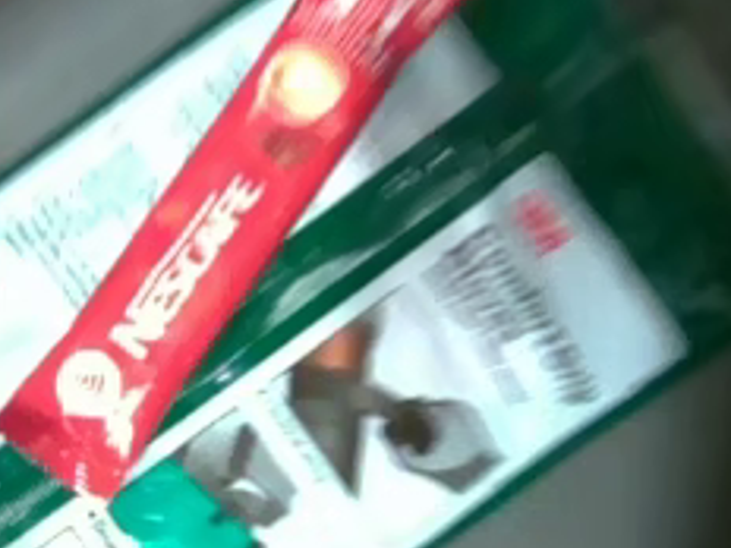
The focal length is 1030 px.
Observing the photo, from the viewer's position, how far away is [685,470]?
0.26m

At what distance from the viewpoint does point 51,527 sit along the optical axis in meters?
0.23

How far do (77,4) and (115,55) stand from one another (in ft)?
0.05

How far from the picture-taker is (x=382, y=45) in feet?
0.78

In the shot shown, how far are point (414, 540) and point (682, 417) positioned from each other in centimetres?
7.2

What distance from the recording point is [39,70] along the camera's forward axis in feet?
0.79

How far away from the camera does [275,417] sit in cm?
24.1

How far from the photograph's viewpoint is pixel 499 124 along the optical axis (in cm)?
25.3

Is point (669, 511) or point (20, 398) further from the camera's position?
point (669, 511)

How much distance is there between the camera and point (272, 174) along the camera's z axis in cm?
23.4

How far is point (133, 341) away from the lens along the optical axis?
0.754ft

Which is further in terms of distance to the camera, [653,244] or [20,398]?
[653,244]

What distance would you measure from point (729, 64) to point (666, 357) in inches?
2.92

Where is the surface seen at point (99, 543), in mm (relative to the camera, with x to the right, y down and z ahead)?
(-62, 63, 232)

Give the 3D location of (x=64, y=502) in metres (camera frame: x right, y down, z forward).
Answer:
(-0.071, 0.054, 0.232)

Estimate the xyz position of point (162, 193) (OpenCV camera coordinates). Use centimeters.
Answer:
(-4.8, -1.9, 23.9)

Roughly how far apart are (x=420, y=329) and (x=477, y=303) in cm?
1.5

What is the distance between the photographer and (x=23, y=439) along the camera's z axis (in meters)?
0.23

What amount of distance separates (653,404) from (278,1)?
0.13 metres

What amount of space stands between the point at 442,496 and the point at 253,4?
127 mm
